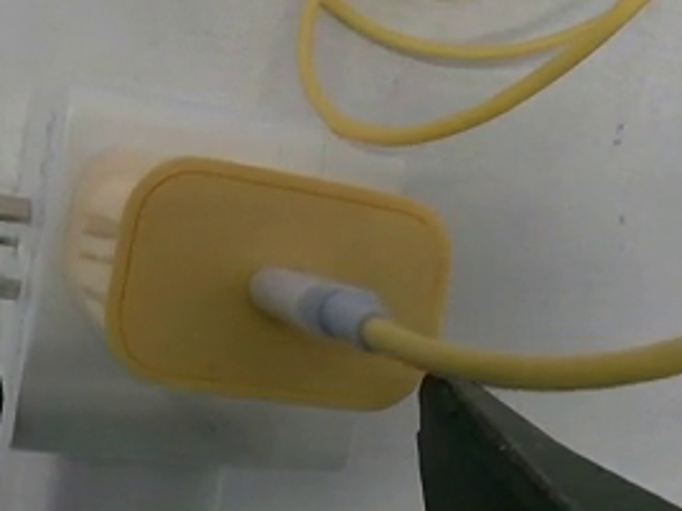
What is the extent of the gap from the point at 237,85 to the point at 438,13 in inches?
2.01

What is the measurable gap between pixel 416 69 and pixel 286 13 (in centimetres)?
3.4

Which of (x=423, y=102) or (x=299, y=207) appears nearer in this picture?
(x=299, y=207)

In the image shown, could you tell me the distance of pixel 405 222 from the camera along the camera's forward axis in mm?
125

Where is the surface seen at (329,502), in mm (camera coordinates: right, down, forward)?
(-3, 60, 242)

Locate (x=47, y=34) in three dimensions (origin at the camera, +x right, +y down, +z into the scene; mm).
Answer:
(-60, -45, 199)

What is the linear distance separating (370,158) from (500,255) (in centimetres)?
4.3

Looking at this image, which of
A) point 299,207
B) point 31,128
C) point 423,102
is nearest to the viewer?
point 299,207

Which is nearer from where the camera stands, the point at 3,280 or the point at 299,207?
the point at 299,207

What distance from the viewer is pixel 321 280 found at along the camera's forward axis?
11.1 centimetres

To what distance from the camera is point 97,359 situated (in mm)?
154

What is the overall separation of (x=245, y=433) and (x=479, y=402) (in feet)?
0.171

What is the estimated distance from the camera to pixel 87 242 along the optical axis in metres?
0.143

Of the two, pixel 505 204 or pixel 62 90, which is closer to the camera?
pixel 62 90

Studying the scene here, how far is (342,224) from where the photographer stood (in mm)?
121

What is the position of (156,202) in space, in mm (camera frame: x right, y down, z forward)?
(-21, -6, 113)

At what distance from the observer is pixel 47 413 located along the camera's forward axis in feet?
0.501

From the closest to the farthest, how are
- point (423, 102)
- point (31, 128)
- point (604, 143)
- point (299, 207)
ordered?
point (299, 207)
point (31, 128)
point (423, 102)
point (604, 143)

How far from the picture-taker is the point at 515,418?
0.124 metres

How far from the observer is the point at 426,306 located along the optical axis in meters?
0.127

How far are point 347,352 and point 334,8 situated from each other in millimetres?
118

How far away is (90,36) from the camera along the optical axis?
0.665ft

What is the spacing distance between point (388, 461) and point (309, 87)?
0.305 feet
